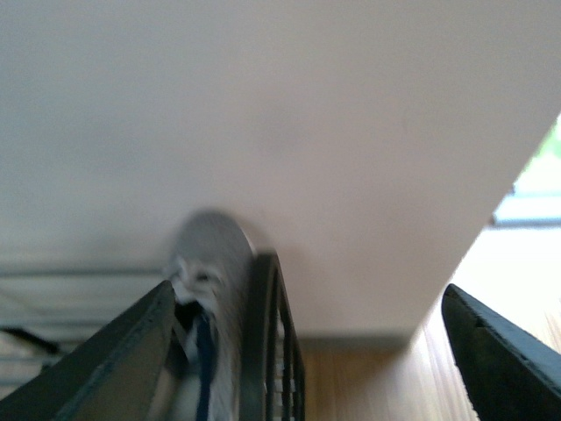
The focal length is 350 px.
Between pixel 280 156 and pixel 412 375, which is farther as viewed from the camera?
pixel 412 375

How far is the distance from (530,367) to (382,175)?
240mm

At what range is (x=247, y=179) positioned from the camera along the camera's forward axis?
29.9cm

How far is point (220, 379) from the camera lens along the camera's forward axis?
22.2 centimetres

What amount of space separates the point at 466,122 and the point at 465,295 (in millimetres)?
208

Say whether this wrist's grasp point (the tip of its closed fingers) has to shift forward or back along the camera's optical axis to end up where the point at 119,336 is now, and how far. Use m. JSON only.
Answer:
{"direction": "back", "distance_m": 0.027}

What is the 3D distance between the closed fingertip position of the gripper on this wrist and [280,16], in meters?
0.170

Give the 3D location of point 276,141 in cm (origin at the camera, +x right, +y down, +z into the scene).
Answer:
(-0.3, -5.6, 26.8)

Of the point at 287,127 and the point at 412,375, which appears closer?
the point at 287,127

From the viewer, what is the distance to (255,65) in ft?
0.726

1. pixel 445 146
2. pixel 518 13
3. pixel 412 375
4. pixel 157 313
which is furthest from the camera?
pixel 412 375

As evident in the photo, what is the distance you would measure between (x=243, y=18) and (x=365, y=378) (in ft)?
2.151

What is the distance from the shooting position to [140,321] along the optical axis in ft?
0.261

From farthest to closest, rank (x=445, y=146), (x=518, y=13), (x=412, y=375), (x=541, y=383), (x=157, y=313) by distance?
(x=412, y=375)
(x=445, y=146)
(x=518, y=13)
(x=157, y=313)
(x=541, y=383)

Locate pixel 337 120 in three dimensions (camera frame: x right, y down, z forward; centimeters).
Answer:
(4.1, -6.8, 25.4)

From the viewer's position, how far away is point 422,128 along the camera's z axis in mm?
260

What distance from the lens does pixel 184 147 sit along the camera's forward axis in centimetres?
27.2

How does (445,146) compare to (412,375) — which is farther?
(412,375)

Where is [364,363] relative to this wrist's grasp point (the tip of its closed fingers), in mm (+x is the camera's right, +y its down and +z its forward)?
(155, 267, 575)

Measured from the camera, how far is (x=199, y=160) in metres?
0.283

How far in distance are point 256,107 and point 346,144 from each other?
0.076m

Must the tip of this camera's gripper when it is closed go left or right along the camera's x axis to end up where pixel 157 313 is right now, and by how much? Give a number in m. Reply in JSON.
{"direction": "left", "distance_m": 0.038}

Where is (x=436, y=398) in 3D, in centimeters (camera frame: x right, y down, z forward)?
(28.8, 34.1, 64.1)

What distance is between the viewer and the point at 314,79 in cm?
22.9

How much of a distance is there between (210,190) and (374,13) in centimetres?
18.5

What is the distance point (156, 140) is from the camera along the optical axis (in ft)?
0.874

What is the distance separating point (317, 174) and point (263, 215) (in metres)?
0.071
